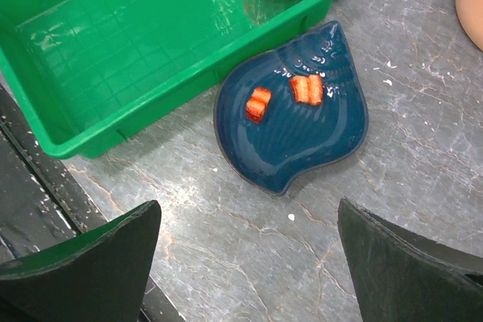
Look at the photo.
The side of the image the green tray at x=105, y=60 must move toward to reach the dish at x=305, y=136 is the right.
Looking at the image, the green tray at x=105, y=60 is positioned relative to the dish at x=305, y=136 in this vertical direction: up.
